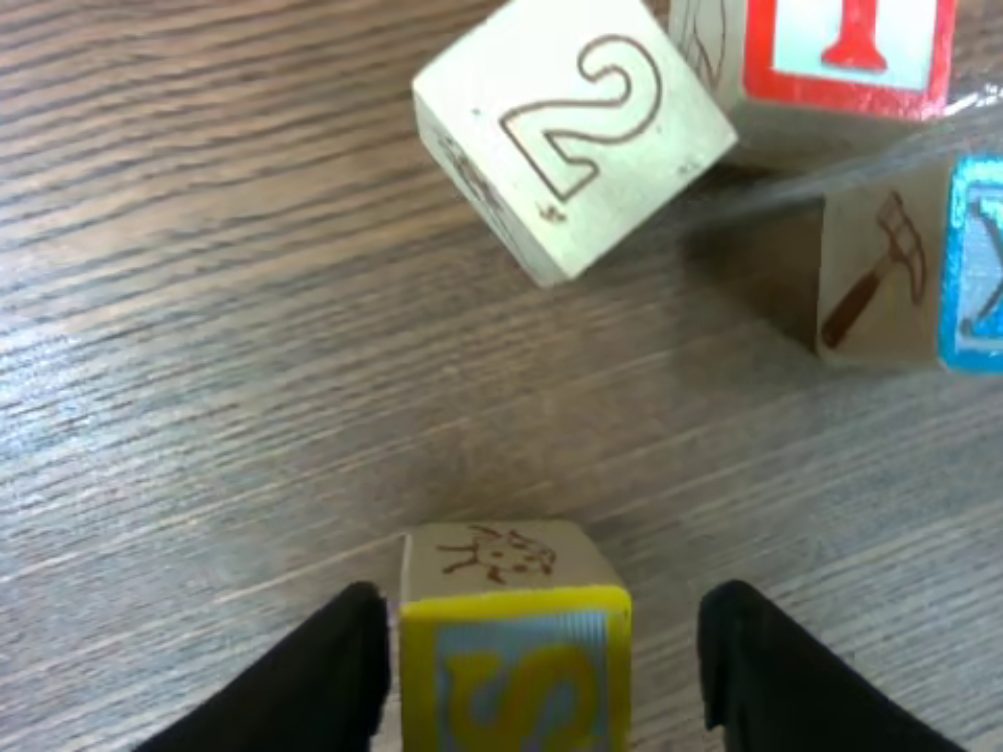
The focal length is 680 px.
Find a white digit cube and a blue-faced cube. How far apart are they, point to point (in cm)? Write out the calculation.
White digit cube: at (575, 128), depth ≈ 8.2 cm
Blue-faced cube: at (974, 247), depth ≈ 9.2 cm
Gap in the image plane ≈ 5.6 cm
Depth gap = 9.2 - 8.2 = 1.0 cm
Straight-line distance = √(gap in the image plane² + depth gap²) = √(5.6² + 1.0²) = 5.7 cm
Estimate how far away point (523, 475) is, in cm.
11.5
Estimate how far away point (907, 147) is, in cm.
12.2
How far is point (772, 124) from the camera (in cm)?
9.4
